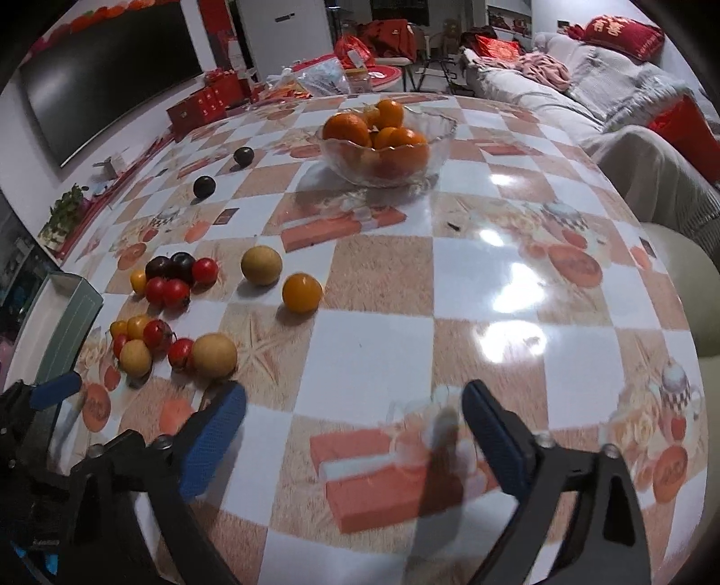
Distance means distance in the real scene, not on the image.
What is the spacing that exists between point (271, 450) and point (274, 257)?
0.113 meters

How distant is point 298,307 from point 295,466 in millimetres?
86

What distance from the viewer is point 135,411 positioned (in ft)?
0.449

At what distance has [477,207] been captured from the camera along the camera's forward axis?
0.196 m

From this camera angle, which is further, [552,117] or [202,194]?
[552,117]

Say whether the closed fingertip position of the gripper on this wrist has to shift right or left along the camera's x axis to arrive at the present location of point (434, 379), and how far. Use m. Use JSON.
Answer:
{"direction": "right", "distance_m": 0.040}

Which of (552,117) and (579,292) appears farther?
(552,117)

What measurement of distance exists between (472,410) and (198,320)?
0.572 ft

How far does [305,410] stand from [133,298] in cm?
20.1

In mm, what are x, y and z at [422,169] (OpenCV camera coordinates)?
(54, -108, 192)

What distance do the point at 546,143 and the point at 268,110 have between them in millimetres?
493

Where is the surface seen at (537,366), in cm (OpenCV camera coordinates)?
(10.0, 3.2, 12.3)

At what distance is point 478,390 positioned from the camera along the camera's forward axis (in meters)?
0.096

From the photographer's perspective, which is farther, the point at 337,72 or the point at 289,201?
the point at 337,72

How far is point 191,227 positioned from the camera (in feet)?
0.782

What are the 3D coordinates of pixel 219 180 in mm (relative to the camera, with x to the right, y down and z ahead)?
(-166, -158, 288)

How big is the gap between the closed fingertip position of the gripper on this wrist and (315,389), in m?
0.022

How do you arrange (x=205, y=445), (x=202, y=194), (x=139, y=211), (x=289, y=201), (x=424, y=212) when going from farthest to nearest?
(x=139, y=211)
(x=202, y=194)
(x=289, y=201)
(x=424, y=212)
(x=205, y=445)

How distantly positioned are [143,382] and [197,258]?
11.2cm

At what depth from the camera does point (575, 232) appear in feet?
0.561

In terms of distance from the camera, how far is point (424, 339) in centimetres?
14.3

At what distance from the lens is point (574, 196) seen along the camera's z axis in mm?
197

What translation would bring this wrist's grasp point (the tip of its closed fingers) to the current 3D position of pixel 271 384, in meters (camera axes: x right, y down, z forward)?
(-0.045, 0.005, 0.011)

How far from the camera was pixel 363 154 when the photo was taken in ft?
0.588

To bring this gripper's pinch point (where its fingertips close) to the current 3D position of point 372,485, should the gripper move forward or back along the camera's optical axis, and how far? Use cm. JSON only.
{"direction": "back", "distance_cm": 2.3}

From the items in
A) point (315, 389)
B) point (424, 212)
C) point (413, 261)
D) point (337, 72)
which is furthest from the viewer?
point (337, 72)

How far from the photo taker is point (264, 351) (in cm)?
15.2
